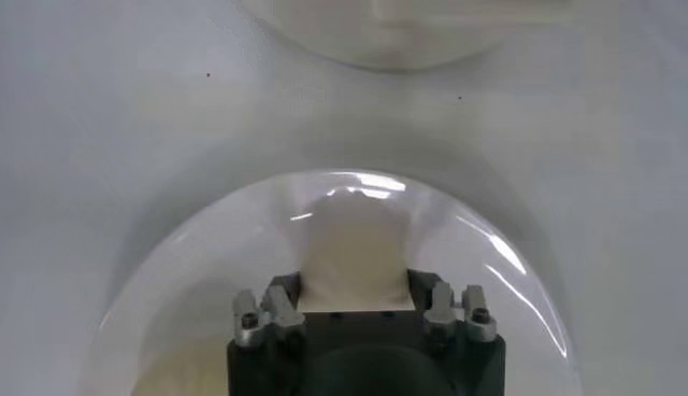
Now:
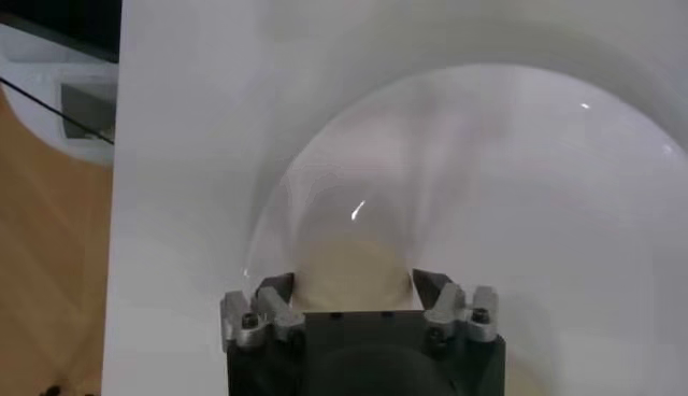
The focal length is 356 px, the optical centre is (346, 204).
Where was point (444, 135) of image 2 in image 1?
[306, 230]
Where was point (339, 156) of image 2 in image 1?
[194, 254]
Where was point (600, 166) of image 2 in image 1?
[456, 262]
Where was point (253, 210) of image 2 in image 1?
[108, 305]
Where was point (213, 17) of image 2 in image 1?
[76, 101]
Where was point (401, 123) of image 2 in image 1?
[260, 220]
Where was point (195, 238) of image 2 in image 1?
[38, 337]
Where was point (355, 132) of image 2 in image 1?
[211, 230]
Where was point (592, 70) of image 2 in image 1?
[452, 167]
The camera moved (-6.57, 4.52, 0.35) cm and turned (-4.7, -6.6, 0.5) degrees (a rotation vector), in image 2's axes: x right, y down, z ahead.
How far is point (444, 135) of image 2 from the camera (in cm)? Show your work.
In image 1: (306, 230)
Lens distortion: small
With the camera's turn undone = (306, 230) rotated by (4.7, 6.6, -0.5) degrees = (347, 201)
Parallax in x = 347 - 444 = -97 px
Pixels from centre = 347 - 346 = 1 px
Depth = (focal length × move right - pixels from centre × move ahead) / parallax = (356 × (-6.57) - 1 × 0.35) / (-97) = (-2338.92 - 0.35) / (-97) = -2339.27 / (-97) = 24.1 cm
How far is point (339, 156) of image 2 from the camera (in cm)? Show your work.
In image 1: (194, 254)
Lens distortion: small
With the camera's turn undone = (194, 254) rotated by (4.7, 6.6, -0.5) degrees = (242, 224)
Parallax in x = 242 - 339 = -97 px
Pixels from centre = 242 - 346 = -104 px
Depth = (focal length × move right - pixels from centre × move ahead) / parallax = (356 × (-6.57) - (-104) × 0.35) / (-97) = (-2338.92 - (-36.4)) / (-97) = -2302.52 / (-97) = 23.7 cm
